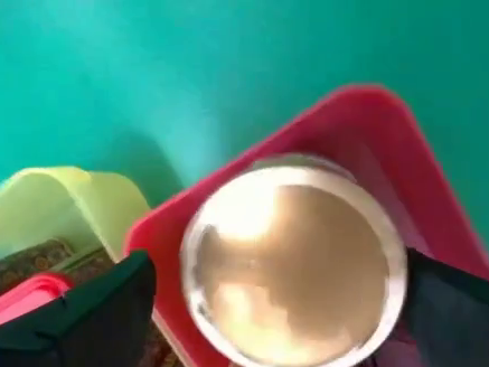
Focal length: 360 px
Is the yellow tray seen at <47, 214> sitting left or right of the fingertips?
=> left
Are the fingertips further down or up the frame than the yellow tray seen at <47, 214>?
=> down
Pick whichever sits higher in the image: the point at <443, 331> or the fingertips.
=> the fingertips
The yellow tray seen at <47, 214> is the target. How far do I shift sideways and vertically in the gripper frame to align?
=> left: 12.2 cm, down: 2.1 cm
